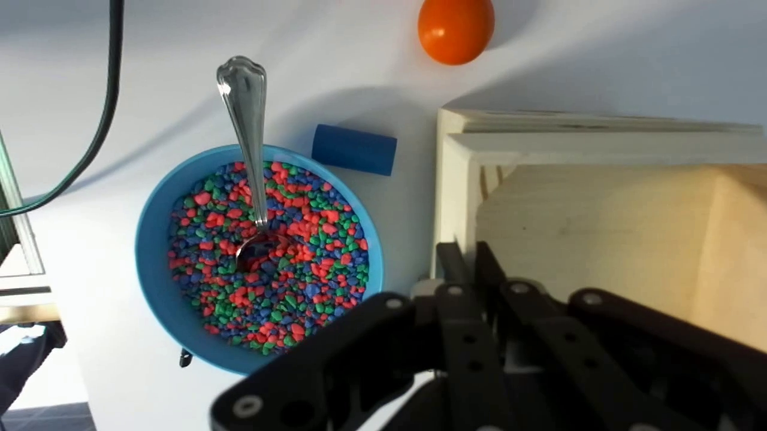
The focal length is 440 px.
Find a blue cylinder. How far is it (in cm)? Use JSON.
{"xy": [355, 149], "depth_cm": 32.1}
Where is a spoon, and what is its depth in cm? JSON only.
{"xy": [242, 98], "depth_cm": 22.8}
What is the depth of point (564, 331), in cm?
10.0
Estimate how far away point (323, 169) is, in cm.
29.8
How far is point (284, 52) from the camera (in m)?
0.329
